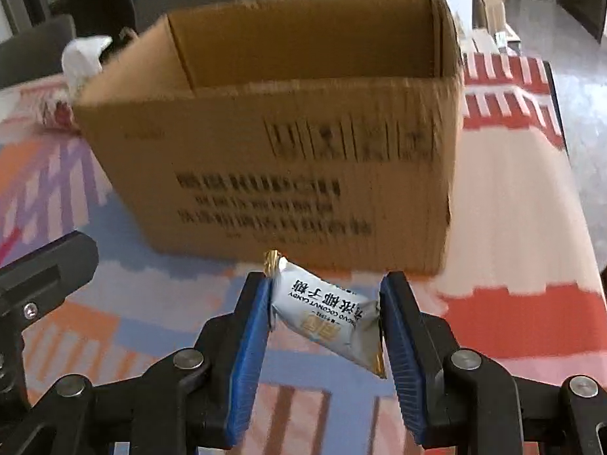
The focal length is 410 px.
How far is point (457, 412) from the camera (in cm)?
6.3
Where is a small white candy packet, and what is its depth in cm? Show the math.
Position in the image: (328, 313)
Endpoints: (313, 342), (342, 288)
Span in the image = sqrt((342 - 313)^2 + (342 - 288)^2) = 61 px
True span: about 1.8 cm
Depth = focal length * true span / span in the image = 410 * 1.8 / 61 = 12.1 cm
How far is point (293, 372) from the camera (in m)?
0.223
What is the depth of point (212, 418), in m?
0.061
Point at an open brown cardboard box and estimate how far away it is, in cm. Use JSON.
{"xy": [293, 142], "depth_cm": 19.9}
